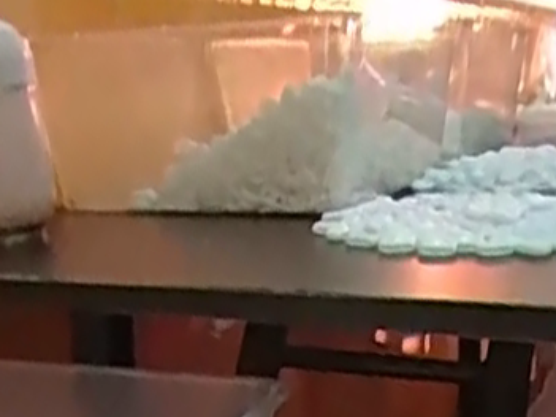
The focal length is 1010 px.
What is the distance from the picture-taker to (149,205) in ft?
2.737

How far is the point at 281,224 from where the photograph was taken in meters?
0.713

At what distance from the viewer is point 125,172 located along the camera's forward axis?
1.061 meters

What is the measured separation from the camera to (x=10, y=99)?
0.703 metres

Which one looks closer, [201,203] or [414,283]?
[414,283]

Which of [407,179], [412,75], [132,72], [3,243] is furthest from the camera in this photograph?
[412,75]

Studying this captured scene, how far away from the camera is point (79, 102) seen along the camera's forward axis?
1038mm

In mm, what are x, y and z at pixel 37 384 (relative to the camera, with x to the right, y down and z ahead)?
(-156, 115, 666)

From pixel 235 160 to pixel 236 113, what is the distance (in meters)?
0.344

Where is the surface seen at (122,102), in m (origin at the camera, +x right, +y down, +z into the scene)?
(-0.154, -0.106, 1.014)

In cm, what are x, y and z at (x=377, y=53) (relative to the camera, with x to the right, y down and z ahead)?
(11.5, -17.9, 115.6)

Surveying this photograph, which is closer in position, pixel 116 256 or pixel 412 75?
pixel 116 256

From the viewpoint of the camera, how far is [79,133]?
1058mm

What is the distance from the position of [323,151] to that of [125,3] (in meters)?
0.515

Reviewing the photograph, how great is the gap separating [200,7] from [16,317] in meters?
0.525

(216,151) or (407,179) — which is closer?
(216,151)

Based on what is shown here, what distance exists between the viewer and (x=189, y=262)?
0.742m

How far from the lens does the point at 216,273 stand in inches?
28.50

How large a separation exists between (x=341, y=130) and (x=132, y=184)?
0.380 meters

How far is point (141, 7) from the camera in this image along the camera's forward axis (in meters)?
1.163

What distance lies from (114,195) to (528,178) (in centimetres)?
46.1

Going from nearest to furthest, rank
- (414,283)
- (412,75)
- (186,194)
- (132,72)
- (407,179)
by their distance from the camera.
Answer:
(414,283) < (186,194) < (407,179) < (132,72) < (412,75)

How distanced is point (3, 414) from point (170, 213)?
0.201 meters
